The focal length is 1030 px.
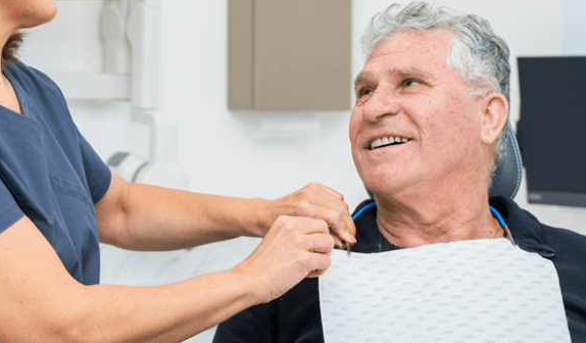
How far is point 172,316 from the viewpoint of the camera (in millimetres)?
1171

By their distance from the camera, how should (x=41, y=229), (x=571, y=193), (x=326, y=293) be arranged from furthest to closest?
1. (x=571, y=193)
2. (x=326, y=293)
3. (x=41, y=229)

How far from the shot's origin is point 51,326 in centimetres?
112

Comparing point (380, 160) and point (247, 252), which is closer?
point (380, 160)

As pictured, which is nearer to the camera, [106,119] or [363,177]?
[363,177]

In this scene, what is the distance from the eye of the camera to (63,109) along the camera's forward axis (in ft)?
4.89

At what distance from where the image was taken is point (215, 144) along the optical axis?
11.0ft

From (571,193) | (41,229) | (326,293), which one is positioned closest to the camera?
(41,229)

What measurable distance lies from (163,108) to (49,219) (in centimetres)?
200

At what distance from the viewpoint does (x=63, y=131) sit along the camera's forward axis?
1457 millimetres

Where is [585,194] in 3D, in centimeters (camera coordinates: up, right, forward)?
(-6, 83, 299)

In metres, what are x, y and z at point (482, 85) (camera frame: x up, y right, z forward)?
(0.14, 0.31, 1.70)

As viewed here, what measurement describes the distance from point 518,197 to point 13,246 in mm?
2614

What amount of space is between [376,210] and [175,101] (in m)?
1.61

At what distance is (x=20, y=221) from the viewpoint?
44.4 inches

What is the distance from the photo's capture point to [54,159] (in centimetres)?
135

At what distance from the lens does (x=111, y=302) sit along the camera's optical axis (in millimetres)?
1141

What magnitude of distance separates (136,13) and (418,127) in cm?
155

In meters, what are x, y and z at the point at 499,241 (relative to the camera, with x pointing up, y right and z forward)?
(-0.11, 0.32, 1.62)

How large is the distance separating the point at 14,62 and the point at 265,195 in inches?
81.1

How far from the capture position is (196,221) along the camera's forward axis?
5.25ft

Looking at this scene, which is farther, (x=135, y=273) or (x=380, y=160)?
(x=135, y=273)

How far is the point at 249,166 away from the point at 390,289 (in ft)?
6.32
